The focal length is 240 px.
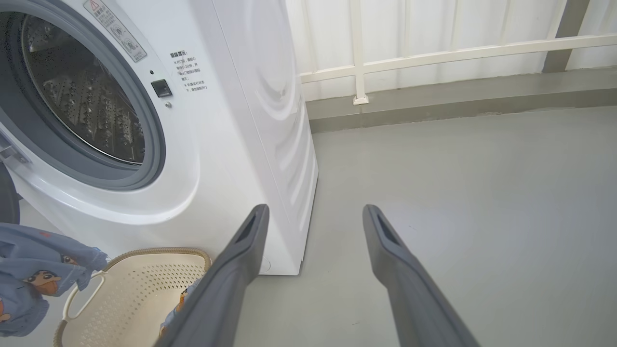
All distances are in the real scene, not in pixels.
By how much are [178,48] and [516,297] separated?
2.206 feet

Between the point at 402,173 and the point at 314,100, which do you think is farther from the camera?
the point at 314,100

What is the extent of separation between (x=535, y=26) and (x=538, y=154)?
22.35 inches

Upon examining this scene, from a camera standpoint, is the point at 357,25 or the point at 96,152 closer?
the point at 96,152

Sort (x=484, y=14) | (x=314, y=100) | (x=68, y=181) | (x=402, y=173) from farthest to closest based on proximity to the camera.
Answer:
(x=314, y=100), (x=484, y=14), (x=402, y=173), (x=68, y=181)

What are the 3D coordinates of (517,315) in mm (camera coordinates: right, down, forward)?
(370, 254, 405)

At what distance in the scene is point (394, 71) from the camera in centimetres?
117.3

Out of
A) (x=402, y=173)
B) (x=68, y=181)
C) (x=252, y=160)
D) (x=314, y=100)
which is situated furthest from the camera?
(x=314, y=100)

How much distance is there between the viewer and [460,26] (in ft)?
3.034

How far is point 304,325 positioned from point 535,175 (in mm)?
741

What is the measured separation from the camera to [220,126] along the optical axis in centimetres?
32.3

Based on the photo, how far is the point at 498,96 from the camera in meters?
0.940

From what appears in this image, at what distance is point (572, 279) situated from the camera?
1.405 feet

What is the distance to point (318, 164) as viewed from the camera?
92.4 centimetres

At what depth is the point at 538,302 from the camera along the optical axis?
1.351 feet

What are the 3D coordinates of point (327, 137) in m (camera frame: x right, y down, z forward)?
(0.088, -0.159, 1.101)

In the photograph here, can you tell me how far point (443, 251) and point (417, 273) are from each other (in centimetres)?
55.4

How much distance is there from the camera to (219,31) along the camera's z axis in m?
0.287

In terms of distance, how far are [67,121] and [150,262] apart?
0.348 m

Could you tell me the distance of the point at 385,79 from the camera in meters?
1.195

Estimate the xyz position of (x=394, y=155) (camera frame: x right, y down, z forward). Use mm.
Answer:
(316, -60, 879)

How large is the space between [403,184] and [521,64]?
0.912 meters

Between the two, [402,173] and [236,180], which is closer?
[236,180]
